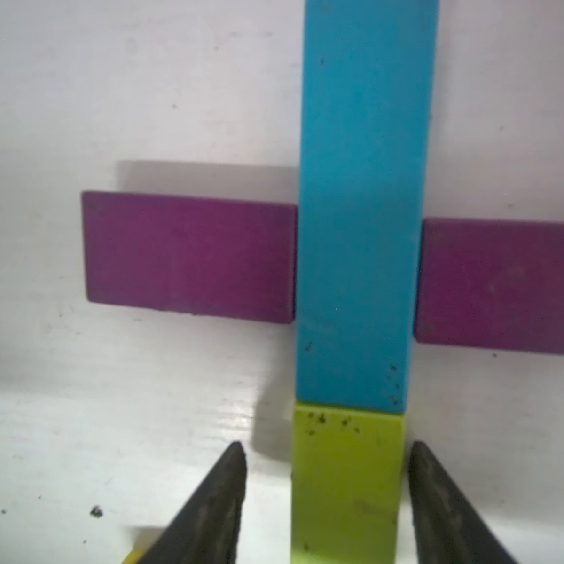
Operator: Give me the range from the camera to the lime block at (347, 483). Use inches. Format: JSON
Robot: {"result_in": 3}
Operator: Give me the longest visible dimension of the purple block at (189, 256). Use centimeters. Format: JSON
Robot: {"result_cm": 5}
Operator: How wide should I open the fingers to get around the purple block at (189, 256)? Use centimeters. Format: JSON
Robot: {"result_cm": 3}
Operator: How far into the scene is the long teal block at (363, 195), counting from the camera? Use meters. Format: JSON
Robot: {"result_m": 0.07}
